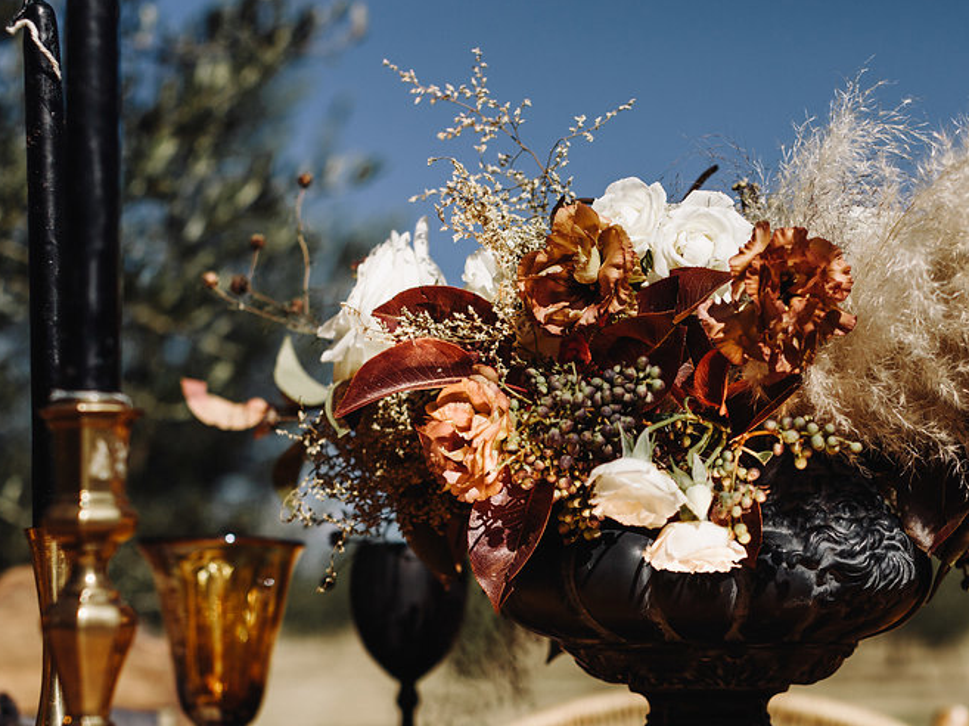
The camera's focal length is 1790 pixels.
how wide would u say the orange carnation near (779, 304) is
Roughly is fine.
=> ~6 centimetres
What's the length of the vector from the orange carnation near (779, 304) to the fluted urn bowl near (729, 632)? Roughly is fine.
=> ~17 centimetres
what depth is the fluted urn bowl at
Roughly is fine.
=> ~94 centimetres
